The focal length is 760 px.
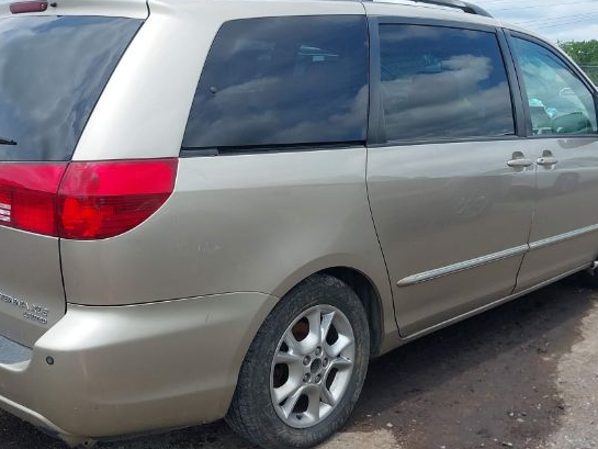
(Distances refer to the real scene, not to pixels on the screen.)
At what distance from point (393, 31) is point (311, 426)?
1794 millimetres

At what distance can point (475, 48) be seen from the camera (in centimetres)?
401

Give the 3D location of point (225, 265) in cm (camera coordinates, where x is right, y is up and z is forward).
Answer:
(-26, -14, 262)

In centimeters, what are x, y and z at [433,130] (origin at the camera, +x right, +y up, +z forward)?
(63, 44, 359)

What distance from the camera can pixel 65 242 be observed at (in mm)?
2382

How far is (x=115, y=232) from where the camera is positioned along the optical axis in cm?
239

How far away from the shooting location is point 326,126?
120 inches

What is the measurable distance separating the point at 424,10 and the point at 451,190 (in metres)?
0.92

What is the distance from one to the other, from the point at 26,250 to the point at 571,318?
145 inches

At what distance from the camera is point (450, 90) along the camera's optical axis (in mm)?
3764

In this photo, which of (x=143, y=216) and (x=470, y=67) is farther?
(x=470, y=67)

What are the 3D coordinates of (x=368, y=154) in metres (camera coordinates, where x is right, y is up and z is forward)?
(0.29, 0.29, 3.19)

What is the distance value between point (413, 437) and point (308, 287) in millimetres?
924

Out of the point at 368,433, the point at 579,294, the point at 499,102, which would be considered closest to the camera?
the point at 368,433

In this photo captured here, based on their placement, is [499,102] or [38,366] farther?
[499,102]

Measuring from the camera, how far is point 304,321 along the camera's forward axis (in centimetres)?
309

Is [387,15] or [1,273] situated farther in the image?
[387,15]

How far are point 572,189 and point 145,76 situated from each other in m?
2.96

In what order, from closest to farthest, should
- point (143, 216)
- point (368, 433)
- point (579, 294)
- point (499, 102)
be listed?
1. point (143, 216)
2. point (368, 433)
3. point (499, 102)
4. point (579, 294)

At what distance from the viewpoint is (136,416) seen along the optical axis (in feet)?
8.47

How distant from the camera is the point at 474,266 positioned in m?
3.83

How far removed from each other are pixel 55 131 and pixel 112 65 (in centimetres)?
29

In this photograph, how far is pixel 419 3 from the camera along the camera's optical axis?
4.02 m
